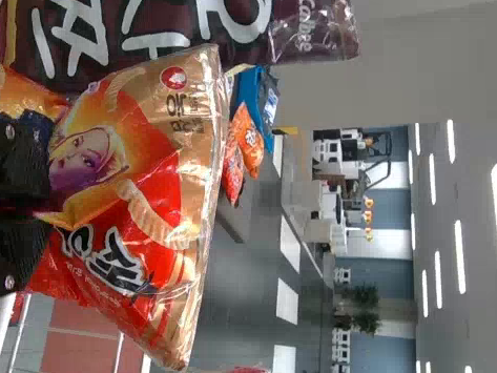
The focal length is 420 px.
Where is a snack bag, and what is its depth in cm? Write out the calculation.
Position in the image: (89, 17)
Edge pixels: (8, 23), (354, 23)
Apparent size = 354 - 8 = 346 px
True size ~ 21.7 cm
Distance from the camera = focal length * true size / apparent size = 420 * 21.7 / 346 = 26.3 cm
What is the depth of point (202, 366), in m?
3.28
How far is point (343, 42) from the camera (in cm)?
23.3
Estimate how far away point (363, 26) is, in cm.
158.3
